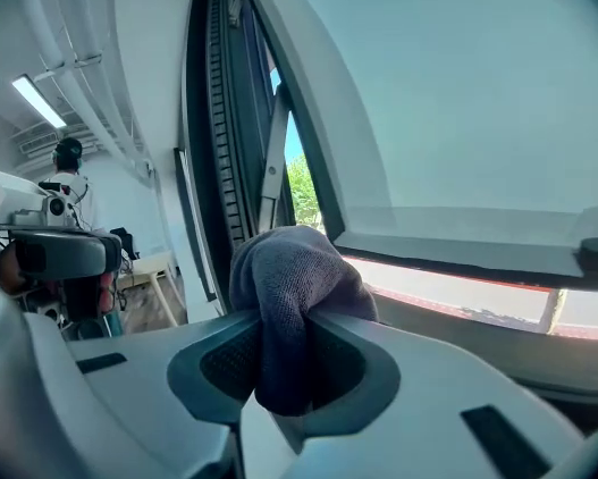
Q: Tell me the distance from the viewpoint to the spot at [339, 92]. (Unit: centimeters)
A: about 20 cm
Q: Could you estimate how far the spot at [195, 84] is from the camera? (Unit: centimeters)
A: about 16 cm
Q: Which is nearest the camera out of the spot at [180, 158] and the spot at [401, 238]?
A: the spot at [401, 238]
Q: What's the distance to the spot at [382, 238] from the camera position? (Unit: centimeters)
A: about 25 cm
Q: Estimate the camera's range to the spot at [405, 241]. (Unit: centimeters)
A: about 22 cm
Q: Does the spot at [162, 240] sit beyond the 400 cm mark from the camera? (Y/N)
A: N
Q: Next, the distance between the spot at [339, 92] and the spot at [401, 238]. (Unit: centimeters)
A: about 24 cm
